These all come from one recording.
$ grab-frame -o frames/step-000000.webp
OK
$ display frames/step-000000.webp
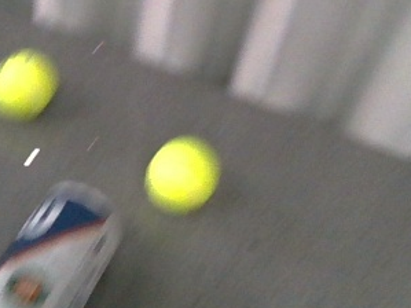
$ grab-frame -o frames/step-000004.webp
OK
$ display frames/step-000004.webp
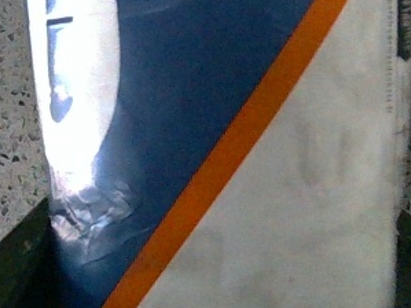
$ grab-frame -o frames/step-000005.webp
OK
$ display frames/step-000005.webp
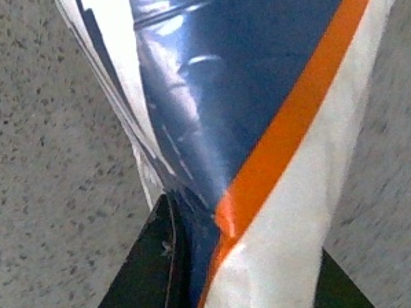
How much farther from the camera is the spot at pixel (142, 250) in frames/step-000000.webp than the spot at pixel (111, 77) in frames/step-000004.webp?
434mm

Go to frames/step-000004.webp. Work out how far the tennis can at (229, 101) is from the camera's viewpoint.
70mm

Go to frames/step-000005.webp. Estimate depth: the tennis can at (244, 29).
75mm

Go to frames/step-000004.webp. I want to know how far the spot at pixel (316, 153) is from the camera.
73mm

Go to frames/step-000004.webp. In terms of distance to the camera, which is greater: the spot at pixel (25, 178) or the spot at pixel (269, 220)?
the spot at pixel (25, 178)

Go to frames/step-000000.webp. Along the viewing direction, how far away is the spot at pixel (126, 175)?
565mm

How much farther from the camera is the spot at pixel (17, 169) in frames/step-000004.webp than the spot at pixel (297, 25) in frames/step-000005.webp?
79mm

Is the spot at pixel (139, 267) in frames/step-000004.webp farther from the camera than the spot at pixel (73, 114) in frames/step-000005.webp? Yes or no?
no

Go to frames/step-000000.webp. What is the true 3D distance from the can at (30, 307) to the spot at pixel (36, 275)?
23mm

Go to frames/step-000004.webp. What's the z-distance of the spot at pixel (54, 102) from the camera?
77mm

